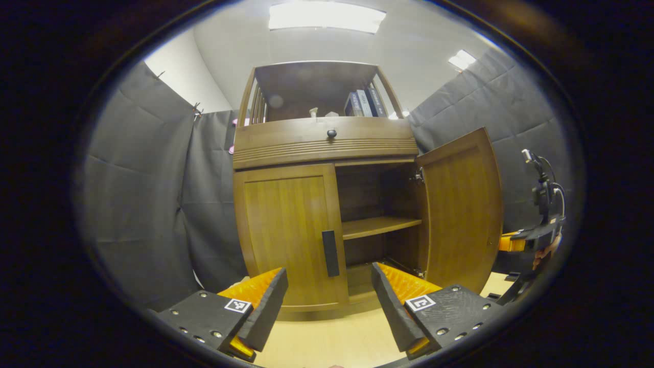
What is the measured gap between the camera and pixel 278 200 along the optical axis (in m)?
0.412

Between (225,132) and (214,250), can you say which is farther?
(225,132)

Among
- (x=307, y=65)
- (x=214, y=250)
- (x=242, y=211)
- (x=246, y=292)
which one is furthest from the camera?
(x=214, y=250)

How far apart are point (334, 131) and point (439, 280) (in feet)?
2.014

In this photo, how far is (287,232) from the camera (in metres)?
0.404

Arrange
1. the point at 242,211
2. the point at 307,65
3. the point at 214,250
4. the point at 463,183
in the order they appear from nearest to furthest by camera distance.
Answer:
the point at 463,183 → the point at 242,211 → the point at 307,65 → the point at 214,250

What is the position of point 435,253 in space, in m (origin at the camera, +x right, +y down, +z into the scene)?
(0.331, 0.236, 0.377)

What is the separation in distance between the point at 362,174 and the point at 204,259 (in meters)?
1.135

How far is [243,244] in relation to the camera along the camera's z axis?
379 millimetres

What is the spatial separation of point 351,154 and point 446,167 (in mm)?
275

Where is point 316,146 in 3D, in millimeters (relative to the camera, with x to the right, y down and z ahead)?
(-29, -126, 452)

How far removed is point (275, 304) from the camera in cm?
9.1

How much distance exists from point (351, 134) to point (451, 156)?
30.3 centimetres

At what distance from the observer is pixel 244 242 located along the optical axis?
380 millimetres

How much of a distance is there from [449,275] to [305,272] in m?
0.419

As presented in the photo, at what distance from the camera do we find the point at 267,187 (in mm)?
413

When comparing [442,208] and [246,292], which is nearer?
[246,292]

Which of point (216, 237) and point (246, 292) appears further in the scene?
point (216, 237)

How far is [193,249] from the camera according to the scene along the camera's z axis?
70.2cm

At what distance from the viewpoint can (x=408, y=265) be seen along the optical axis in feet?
1.791

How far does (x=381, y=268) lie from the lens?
0.426ft

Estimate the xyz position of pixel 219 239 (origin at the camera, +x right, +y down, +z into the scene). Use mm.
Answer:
(-676, 389, 831)

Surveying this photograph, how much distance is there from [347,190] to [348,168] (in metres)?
0.295
